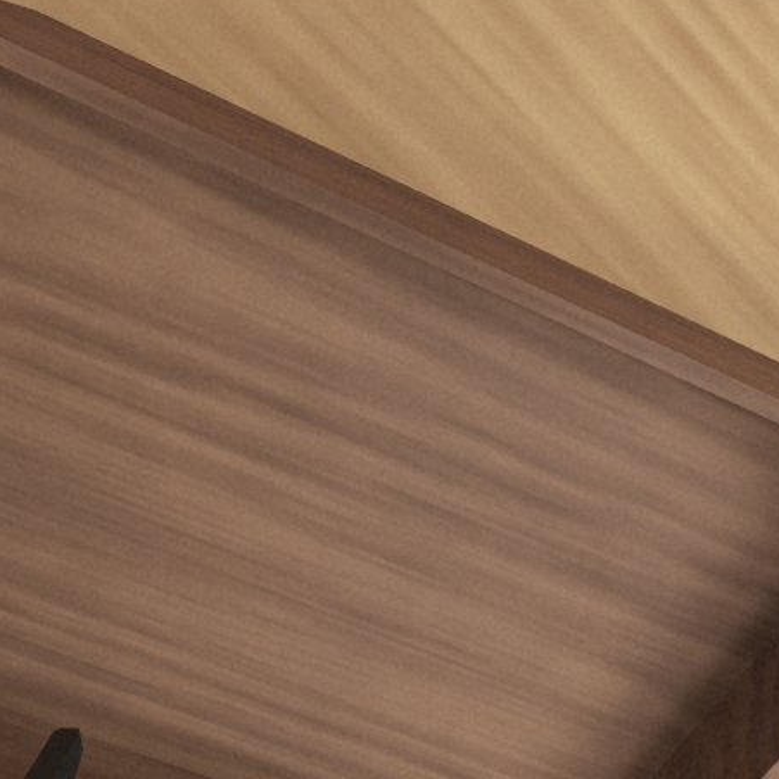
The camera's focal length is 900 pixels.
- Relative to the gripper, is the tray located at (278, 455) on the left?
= Yes
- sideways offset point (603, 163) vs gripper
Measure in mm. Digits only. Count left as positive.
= -24
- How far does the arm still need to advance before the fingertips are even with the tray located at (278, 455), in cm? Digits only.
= 5.8
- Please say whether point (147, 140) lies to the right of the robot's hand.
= No
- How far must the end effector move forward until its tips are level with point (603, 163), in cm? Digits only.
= 6.0
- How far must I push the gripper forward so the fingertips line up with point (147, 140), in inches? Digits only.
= 2.3
